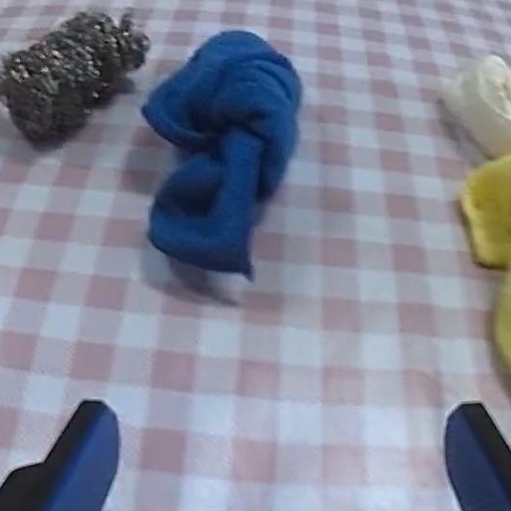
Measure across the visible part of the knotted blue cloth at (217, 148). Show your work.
Physical size ≈ 5.8 cm
Edge pixels: (148, 125), (286, 172)
Apparent size = √((286 - 148)² + (172 - 125)²) = 146 px
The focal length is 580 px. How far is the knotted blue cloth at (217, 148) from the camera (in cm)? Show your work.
Depth = focal length × physical size / apparent size = 580 × 5.8 / 146 = 23.0 cm
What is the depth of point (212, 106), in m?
0.220
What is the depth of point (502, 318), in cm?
20.8
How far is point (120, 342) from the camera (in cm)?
19.9
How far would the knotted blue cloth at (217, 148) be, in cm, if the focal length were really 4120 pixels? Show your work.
Depth = focal length × physical size / apparent size = 4120 × 5.8 / 146 = 163.7 cm
